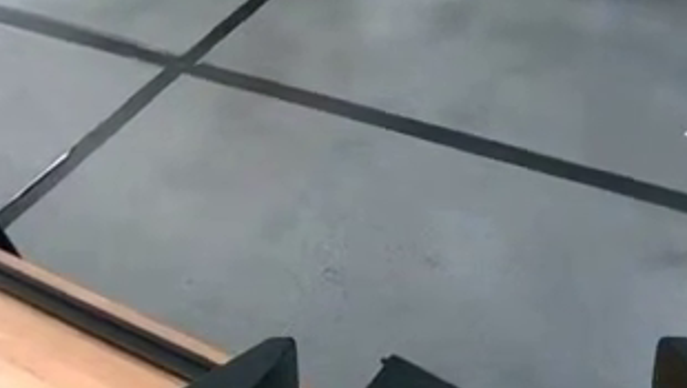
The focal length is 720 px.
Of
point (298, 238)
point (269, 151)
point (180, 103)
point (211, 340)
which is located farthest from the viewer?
point (180, 103)

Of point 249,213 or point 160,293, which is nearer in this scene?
point 160,293

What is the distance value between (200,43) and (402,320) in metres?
1.40

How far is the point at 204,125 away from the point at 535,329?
1.21 m

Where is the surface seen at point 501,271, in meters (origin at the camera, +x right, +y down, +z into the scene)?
(0.387, 0.189, 1.713)

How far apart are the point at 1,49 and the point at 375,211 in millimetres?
1601

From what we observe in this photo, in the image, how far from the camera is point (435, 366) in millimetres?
1543

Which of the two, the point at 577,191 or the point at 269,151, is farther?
the point at 269,151

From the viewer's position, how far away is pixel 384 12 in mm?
2633

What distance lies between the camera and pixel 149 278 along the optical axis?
1.84 m

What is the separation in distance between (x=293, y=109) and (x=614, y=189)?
99.6 cm

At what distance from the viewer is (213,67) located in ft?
8.14

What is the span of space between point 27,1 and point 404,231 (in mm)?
1921

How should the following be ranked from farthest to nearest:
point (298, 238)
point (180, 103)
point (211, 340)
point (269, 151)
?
1. point (180, 103)
2. point (269, 151)
3. point (298, 238)
4. point (211, 340)

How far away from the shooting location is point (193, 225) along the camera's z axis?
1.96 meters

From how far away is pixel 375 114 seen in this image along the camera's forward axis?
7.264ft

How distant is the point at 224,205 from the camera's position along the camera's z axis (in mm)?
1996

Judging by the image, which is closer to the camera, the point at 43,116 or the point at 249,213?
the point at 249,213

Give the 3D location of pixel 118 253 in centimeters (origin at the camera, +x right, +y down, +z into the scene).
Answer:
(-57.2, 15.8, 191.0)

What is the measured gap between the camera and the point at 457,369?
153.2 centimetres

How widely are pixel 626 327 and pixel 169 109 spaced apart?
59.93 inches

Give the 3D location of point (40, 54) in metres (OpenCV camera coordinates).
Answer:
(-1.039, -0.477, 2.652)

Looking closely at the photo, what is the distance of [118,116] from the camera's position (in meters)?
2.34
